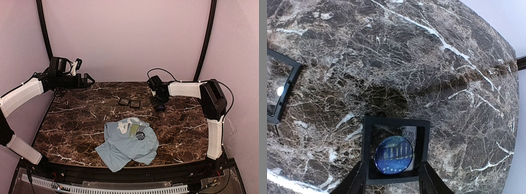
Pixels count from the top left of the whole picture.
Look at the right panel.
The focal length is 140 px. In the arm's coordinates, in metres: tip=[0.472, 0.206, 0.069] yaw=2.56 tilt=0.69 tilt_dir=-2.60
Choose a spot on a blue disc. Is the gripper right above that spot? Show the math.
Blue disc: pixel (393, 160)
Spot straight below the gripper: (381, 156)
Gap right in the picture ≈ 0.013 m
Gap up in the picture ≈ -0.006 m
Picture right, in the arm's axes = (cos(yaw), sin(yaw)) = (cos(2.56), sin(2.56)) = (-0.836, 0.549)
Picture up, in the arm's axes = (-sin(yaw), cos(yaw)) = (-0.549, -0.836)
Move = gap right · picture right + gap up · picture up = 0.013 · (-0.836, 0.549) + (-0.006) · (-0.549, -0.836) = (-0.008, 0.012) m
Goal = tip + move = (0.472, 0.206) + (-0.008, 0.012) = (0.464, 0.218) m
Distance to move = √((-0.008)² + 0.012²) = 0.014 m
Lined up (within 0.02 m)? 0.014 < 0.02, so yes
